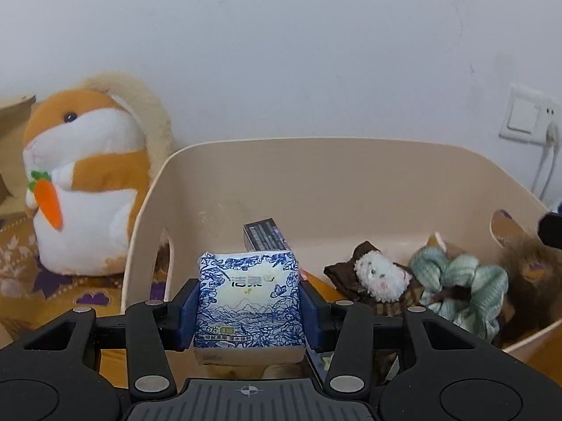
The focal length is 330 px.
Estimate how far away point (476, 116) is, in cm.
38.5
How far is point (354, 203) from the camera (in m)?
0.30
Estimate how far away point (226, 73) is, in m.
0.35
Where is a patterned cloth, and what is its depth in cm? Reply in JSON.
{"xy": [16, 268], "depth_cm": 29.6}
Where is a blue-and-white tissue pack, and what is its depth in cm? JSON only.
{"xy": [248, 286], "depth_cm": 14.1}
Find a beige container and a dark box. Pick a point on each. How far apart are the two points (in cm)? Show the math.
Beige container: at (339, 167), depth ~ 27.9 cm
Dark box: at (265, 233), depth ~ 24.8 cm
Offset in the image plane ~ 8.6 cm
Depth offset = 27.9 - 24.8 = 3.1 cm
Straight-line distance = sqrt(offset in the image plane**2 + depth offset**2) = sqrt(8.6**2 + 3.1**2) = 9.1 cm
